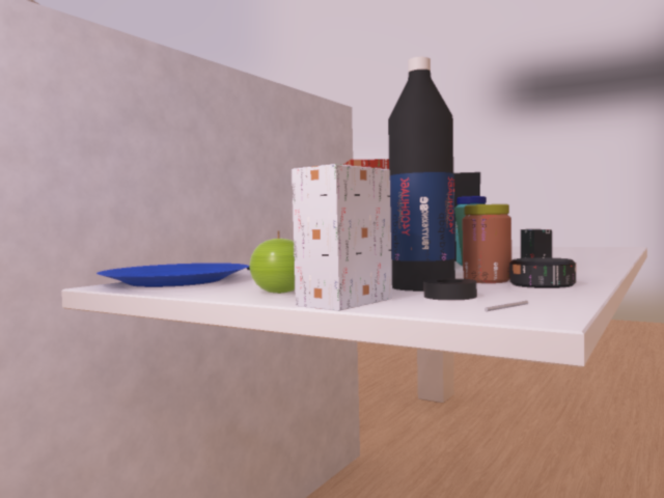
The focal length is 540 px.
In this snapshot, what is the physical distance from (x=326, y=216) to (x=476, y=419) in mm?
2112

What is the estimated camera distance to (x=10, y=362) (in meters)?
0.98

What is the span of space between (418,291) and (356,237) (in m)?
0.16

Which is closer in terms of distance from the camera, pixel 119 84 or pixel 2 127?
pixel 2 127

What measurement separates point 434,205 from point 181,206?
0.79m

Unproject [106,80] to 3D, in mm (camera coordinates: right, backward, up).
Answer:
(-478, -1137, 357)

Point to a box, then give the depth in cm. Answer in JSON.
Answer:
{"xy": [535, 243], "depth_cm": 88.8}

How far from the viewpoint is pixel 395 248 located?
724 millimetres

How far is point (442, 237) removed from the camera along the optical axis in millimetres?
704

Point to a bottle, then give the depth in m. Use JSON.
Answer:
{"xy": [421, 183], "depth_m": 0.696}

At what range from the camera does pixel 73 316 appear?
1.08m

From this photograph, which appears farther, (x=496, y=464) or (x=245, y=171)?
(x=496, y=464)

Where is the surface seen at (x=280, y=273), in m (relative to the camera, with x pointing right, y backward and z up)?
(-0.066, -0.685, -0.031)

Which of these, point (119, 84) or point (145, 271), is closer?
point (145, 271)

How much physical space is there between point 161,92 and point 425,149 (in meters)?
0.81

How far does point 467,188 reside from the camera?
1.14m

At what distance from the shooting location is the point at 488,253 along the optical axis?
2.493 ft

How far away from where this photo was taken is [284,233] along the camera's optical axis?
166.2cm

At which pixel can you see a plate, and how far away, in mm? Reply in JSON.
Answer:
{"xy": [172, 270], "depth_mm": 990}

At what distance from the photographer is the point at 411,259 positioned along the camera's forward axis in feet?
2.31
